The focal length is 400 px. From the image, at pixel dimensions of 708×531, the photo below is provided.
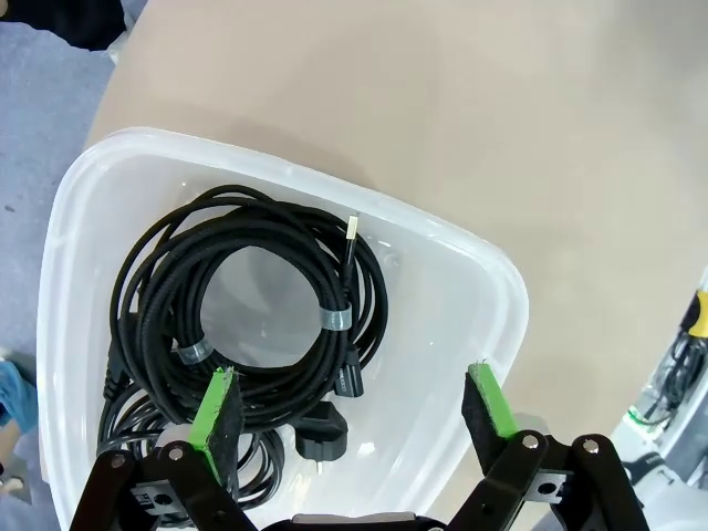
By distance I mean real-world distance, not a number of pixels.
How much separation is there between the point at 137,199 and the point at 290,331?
135mm

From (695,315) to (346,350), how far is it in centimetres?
69.7

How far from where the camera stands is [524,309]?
6.54 inches

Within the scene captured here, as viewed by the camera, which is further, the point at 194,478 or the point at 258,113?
the point at 258,113

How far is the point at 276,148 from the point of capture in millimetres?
241

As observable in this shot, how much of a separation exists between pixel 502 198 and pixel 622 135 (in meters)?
0.138

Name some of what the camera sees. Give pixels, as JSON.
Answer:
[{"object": "clear plastic bin", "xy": [465, 277]}]

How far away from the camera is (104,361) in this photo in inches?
8.13

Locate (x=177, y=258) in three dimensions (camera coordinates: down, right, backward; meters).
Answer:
(-0.008, -0.088, -0.189)

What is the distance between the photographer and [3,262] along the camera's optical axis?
99.4 cm

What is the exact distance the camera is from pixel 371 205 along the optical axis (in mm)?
144

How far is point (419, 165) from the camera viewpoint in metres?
0.259

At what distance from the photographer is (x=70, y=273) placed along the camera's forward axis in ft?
0.461

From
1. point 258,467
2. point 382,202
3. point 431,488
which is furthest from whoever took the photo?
point 258,467

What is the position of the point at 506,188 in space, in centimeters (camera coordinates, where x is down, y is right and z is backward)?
(-6.2, 11.2, -27.4)

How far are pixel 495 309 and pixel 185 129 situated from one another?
207 mm

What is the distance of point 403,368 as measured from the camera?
30.7 centimetres

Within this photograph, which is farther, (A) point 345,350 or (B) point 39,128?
(B) point 39,128
